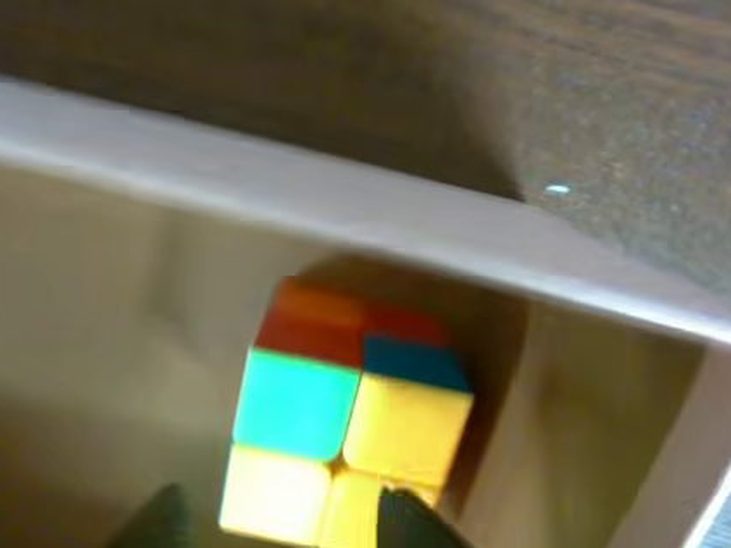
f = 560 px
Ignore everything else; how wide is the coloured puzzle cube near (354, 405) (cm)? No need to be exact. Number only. 5
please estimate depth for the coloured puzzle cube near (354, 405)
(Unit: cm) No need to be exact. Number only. 12
